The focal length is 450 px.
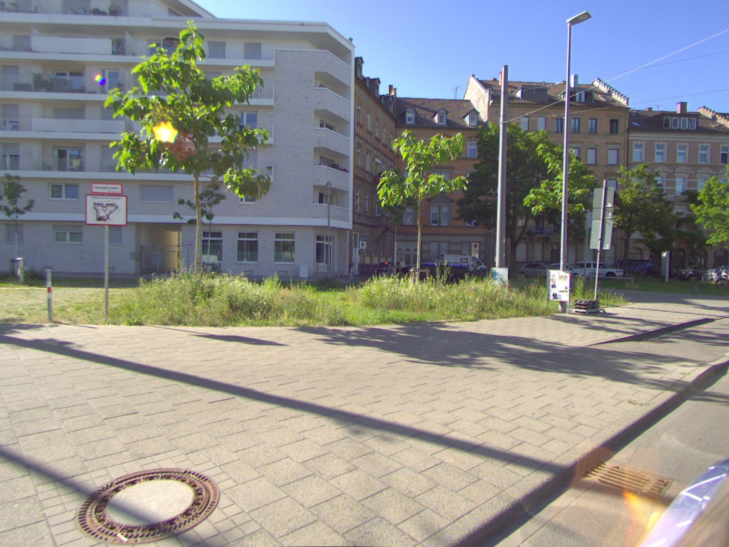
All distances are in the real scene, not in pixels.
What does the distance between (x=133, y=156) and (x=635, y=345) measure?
1101cm

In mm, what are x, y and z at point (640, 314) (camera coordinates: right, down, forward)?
(8185, 1161, 14080)

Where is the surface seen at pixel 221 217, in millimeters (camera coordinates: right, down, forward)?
(-10727, -4047, 33117)

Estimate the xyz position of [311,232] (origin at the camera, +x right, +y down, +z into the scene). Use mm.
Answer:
(-4119, -2992, 34382)

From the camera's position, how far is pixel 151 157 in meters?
9.68

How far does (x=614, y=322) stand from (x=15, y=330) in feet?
42.2

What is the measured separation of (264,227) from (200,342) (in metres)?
28.1

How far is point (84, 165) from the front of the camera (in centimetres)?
3191

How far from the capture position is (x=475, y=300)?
11768 millimetres

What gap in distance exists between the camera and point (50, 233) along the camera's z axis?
3246 centimetres

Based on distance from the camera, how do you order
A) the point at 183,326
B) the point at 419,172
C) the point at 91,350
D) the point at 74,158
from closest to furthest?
1. the point at 91,350
2. the point at 183,326
3. the point at 419,172
4. the point at 74,158

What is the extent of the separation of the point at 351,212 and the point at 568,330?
28199 mm

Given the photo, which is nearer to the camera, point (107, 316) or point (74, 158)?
point (107, 316)

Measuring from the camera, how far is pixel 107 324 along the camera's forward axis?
7.88m

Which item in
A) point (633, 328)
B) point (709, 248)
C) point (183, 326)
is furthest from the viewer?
point (709, 248)

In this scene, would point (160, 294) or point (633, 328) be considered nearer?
point (160, 294)

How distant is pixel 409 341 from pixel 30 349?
5.64 metres

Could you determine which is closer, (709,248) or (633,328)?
(633,328)

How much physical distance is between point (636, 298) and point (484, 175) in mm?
15625

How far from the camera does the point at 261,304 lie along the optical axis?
10.1 m

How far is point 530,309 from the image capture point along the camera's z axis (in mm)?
12715

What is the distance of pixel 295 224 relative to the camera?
3410 cm

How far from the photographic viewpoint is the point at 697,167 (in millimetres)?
53738
